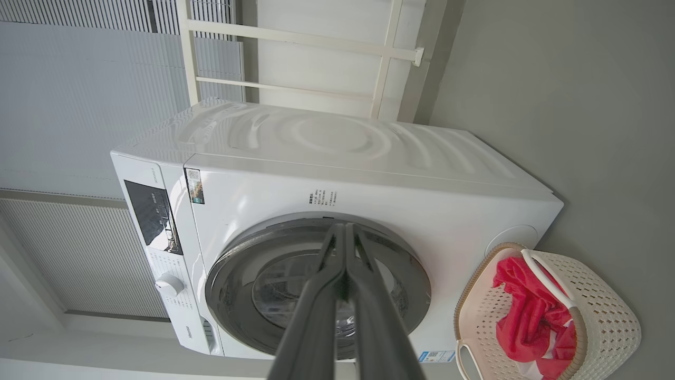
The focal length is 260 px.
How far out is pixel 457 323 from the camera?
60.3 cm

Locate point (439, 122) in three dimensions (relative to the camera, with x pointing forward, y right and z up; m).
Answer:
(1.122, 0.450, 0.393)

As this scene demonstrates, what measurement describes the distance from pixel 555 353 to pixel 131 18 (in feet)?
5.865

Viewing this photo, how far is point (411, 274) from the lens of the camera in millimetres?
492

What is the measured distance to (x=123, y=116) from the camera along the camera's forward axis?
4.133 feet

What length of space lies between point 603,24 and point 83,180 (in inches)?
84.78

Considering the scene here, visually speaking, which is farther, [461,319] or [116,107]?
[116,107]

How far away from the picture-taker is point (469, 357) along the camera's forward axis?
1.965 ft

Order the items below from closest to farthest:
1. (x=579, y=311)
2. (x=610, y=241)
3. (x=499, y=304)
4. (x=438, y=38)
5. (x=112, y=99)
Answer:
1. (x=579, y=311)
2. (x=610, y=241)
3. (x=499, y=304)
4. (x=438, y=38)
5. (x=112, y=99)

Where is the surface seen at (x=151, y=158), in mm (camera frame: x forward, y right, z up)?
(450, -325, 95)

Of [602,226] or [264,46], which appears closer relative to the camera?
[602,226]

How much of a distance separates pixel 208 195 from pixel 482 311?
0.611m

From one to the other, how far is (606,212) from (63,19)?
77.75 inches

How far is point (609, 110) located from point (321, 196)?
54.7 centimetres

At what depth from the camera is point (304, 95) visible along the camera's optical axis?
1.311 meters

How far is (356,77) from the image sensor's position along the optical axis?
124.8 centimetres

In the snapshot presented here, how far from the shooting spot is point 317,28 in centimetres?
116.6

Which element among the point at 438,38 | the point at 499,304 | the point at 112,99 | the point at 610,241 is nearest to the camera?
the point at 610,241

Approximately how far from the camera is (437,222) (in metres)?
0.482

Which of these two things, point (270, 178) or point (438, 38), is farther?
point (438, 38)

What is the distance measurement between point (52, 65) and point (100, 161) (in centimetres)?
47.7

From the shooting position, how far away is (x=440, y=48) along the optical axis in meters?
1.050

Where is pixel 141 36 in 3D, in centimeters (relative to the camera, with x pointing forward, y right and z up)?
(110.6, -86.6, 78.3)
